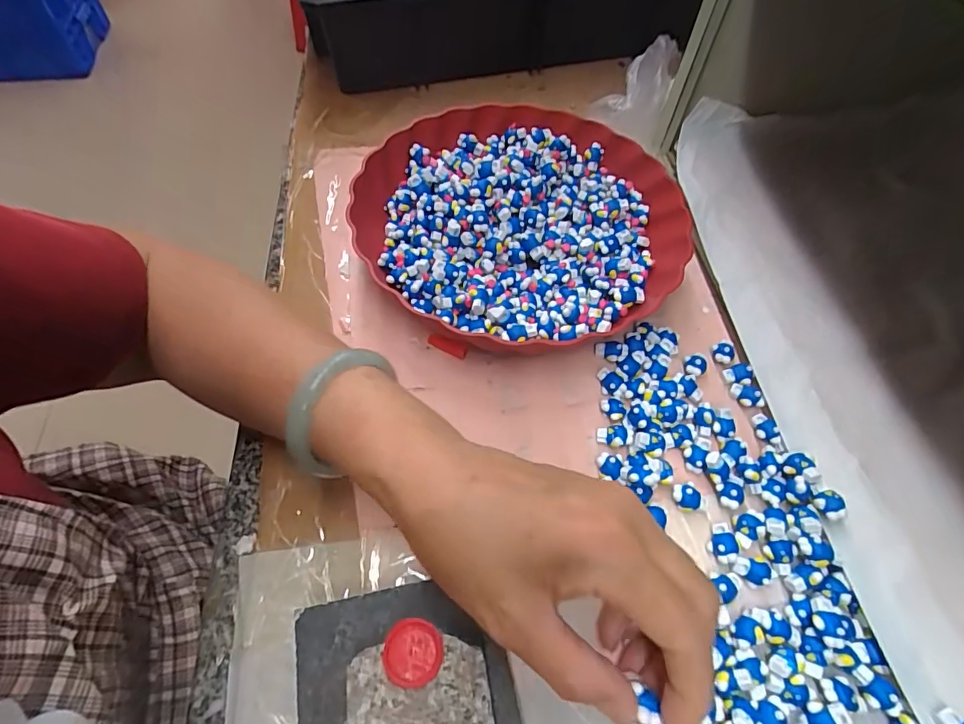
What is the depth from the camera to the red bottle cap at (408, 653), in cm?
21.8
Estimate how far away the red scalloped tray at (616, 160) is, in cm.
38.3
